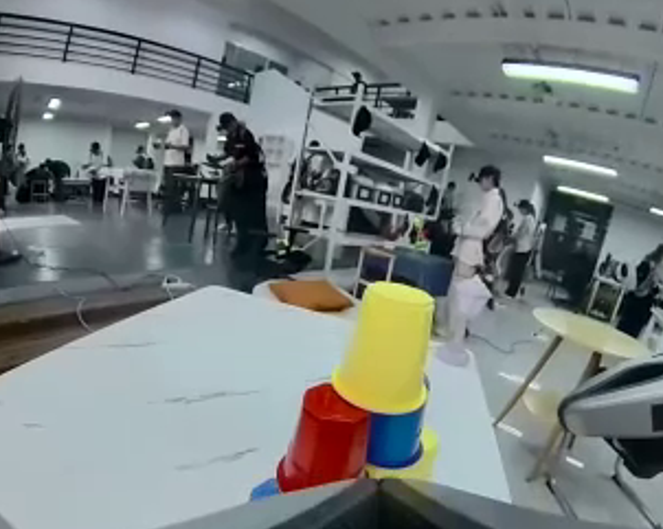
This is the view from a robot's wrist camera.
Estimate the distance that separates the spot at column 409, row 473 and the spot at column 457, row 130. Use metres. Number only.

5.75

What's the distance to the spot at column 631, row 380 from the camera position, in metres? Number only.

0.19

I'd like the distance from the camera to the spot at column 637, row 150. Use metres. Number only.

3.68

